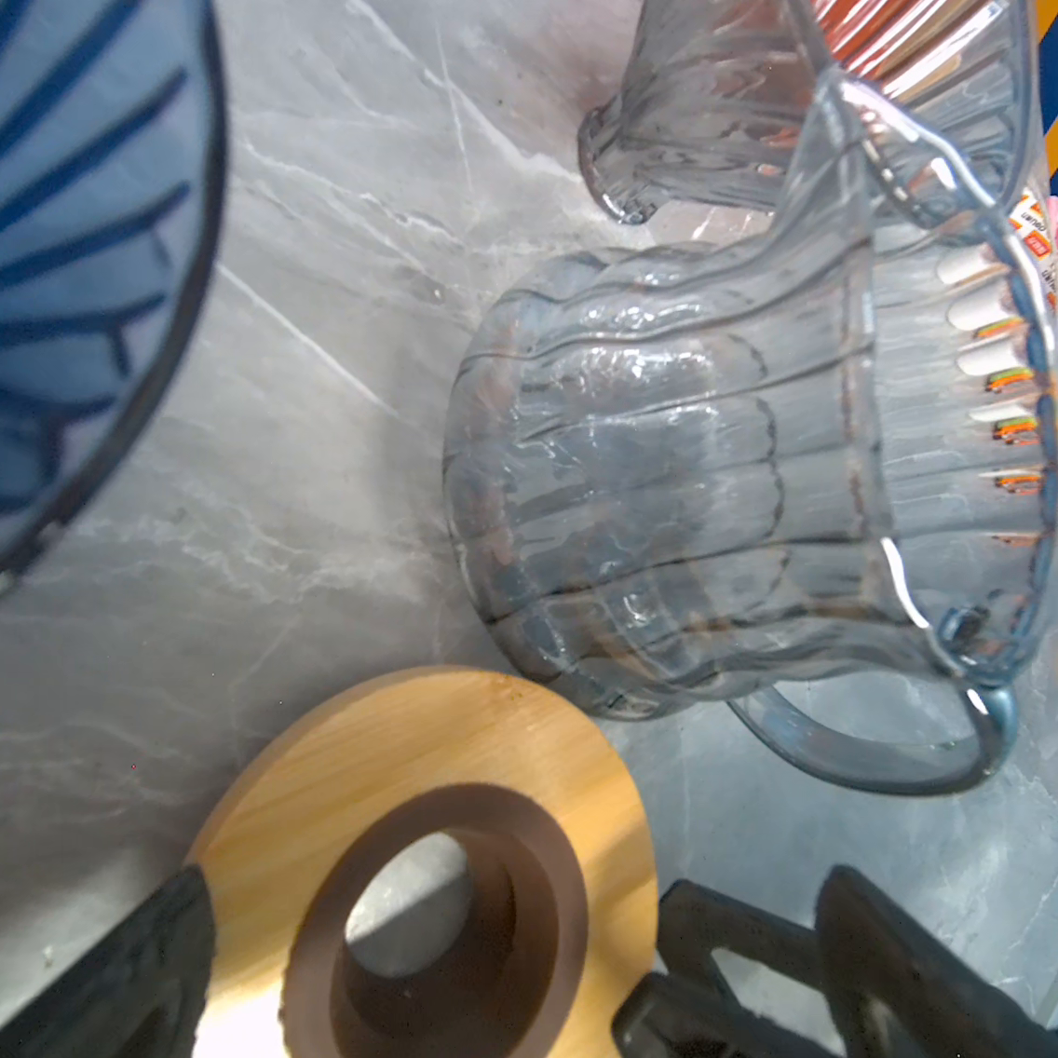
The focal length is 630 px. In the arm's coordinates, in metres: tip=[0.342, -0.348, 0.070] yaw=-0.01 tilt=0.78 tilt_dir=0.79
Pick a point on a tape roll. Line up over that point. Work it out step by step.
Tape roll: pixel (456, 751)
Where the gripper would land: (431, 852)
Error right in the image ≈ 0.005 m
Error up in the image ≈ 0.017 m
Image right, in the arm's axes = (cos(yaw), sin(yaw)) = (cos(-0.01), sin(-0.01)) = (1.000, -0.010)
Image up, in the arm's axes = (-sin(yaw), cos(yaw)) = (0.010, 1.000)
Move = error right × image right + error up × image up = 0.005 × (1.000, -0.010) + 0.017 × (0.010, 1.000) = (0.005, 0.017) m
Goal = tip + move = (0.342, -0.348) + (0.005, 0.017) = (0.347, -0.331) m
Distance to move = √(0.005² + 0.017²) = 0.018 m
Lined up to begin with (within 0.02 m)? 0.018 < 0.02, so yes
